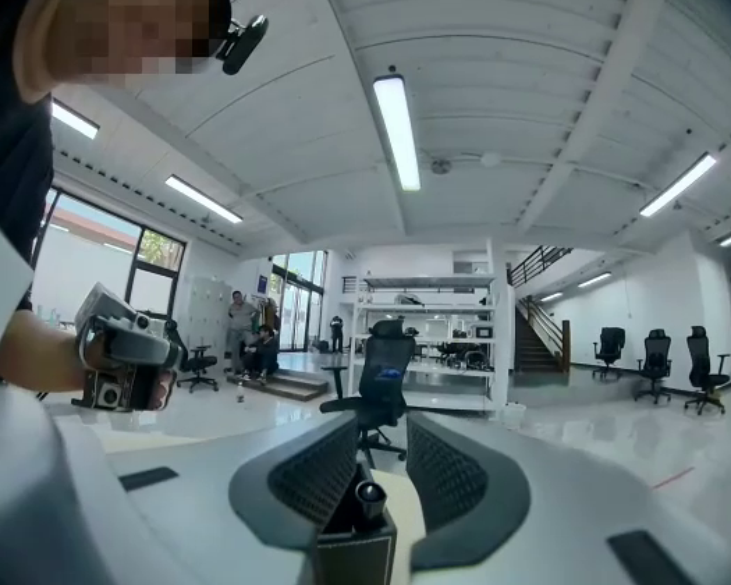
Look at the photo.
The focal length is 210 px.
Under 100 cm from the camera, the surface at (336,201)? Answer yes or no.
No
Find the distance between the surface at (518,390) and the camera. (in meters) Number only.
2.896
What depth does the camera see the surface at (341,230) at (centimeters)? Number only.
373.7
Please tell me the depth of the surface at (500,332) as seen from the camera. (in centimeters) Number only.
248.3
